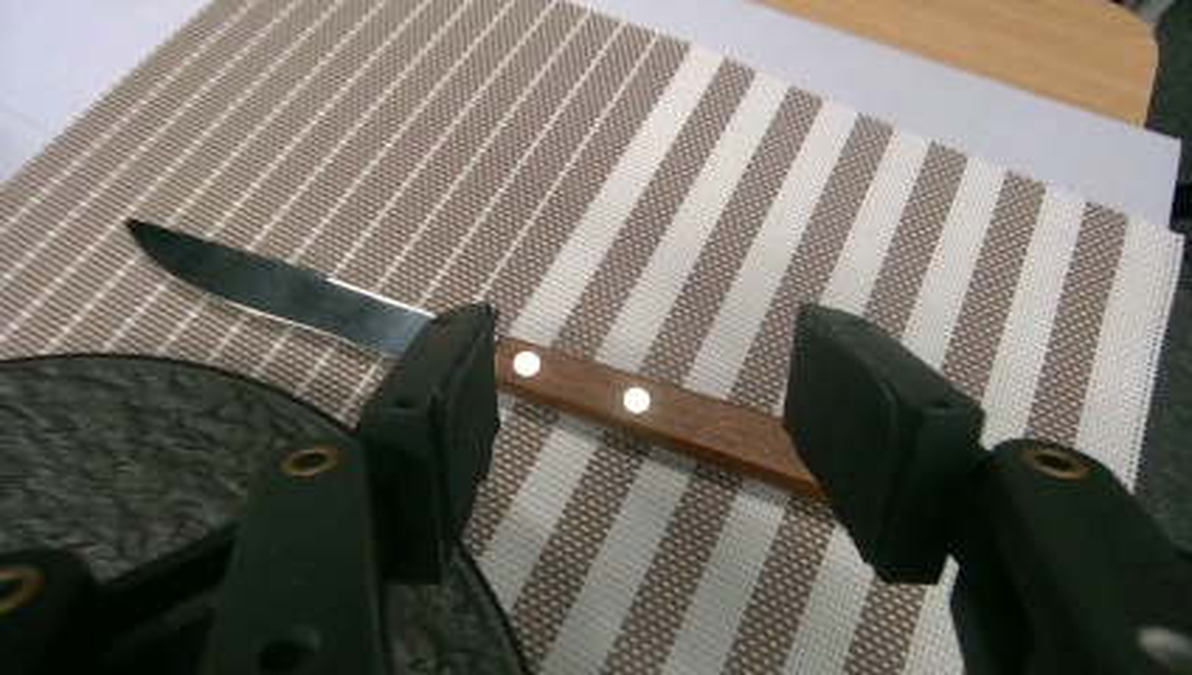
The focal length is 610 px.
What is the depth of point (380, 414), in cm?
7.0
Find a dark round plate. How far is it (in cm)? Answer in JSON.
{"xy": [139, 434], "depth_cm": 12.7}
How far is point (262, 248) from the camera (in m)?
0.165
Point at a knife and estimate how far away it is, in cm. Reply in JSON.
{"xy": [726, 434], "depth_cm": 13.8}
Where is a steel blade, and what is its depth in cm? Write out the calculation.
Position in the image: (279, 288)
Endpoints: (265, 311), (281, 263)
Span in pixels = sqrt((281 - 265)**2 + (311 - 263)**2) = 51 px
Physical span ~ 1.3 cm
Distance = focal length * physical span / span in pixels = 610 * 1.3 / 51 = 15.5 cm
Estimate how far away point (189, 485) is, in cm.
12.6
